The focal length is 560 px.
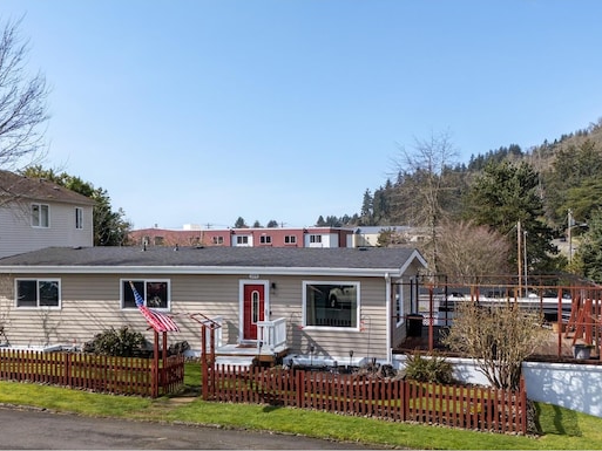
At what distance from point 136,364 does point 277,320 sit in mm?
4546

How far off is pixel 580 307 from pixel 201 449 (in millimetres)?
12323

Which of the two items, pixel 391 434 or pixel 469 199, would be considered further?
pixel 469 199

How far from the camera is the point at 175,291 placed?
57.9 ft

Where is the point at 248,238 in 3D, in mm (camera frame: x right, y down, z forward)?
(-6992, 1712, 74246)

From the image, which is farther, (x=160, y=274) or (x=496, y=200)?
(x=496, y=200)

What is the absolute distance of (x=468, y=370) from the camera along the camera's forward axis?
1511 cm

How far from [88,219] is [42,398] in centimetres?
2123

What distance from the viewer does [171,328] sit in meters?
13.2

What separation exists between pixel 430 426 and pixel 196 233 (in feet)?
219

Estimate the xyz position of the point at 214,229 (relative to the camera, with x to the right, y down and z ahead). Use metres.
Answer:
(-11.94, 0.49, 77.01)

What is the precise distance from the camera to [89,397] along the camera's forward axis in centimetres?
1269

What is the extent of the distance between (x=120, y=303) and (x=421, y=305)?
1490cm

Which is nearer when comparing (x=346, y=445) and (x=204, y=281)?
(x=346, y=445)

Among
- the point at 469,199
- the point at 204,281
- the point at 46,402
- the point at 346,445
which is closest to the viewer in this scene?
the point at 346,445

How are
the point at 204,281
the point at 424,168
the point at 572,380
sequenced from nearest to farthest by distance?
the point at 572,380 → the point at 204,281 → the point at 424,168

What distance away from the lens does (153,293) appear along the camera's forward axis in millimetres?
17820

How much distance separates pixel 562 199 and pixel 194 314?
247 feet

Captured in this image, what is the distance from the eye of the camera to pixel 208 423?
11.0m

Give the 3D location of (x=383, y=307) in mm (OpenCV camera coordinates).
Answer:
(2324, 2335, 16165)

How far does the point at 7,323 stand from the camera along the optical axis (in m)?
18.5

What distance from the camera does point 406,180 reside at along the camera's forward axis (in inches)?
1709

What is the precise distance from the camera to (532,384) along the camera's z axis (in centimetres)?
1471
